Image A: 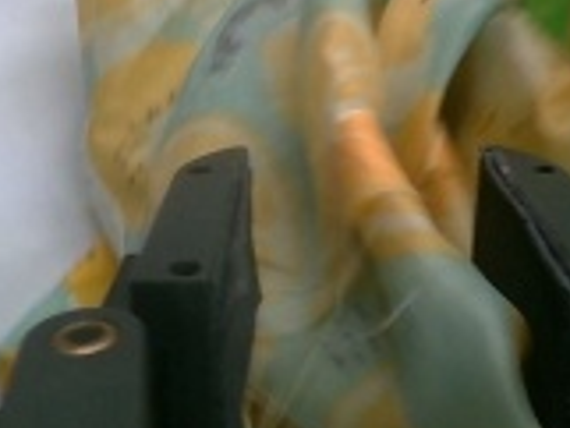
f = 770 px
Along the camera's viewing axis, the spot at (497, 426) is 0.08 meters out.
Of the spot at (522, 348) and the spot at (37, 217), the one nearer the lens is the spot at (522, 348).
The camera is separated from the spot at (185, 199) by 0.09 meters.
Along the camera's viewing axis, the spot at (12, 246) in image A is 0.18 meters out.
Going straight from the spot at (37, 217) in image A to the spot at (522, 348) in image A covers 0.14 meters.
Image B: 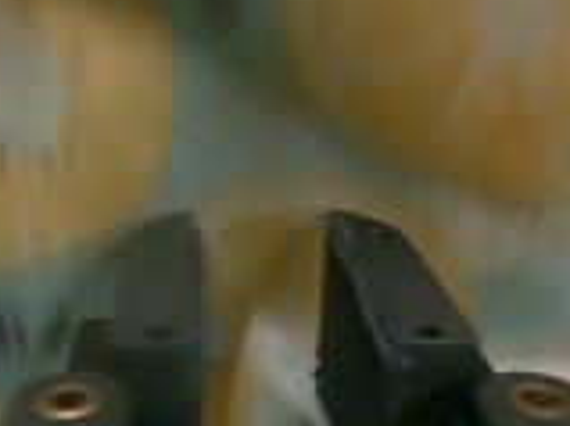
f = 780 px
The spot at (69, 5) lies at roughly 0.09 meters from the camera.
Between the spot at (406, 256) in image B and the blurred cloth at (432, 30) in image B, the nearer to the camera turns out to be the spot at (406, 256) in image B.
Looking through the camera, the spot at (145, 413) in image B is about 0.07 meters away.
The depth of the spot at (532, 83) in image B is 0.12 meters.
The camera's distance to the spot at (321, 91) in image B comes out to 0.11 meters.
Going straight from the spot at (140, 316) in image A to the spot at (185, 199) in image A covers 0.02 meters.
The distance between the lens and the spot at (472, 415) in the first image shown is 0.08 meters.
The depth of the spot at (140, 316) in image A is 0.07 meters.
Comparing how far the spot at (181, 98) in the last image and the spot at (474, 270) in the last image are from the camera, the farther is the spot at (474, 270) in the last image.
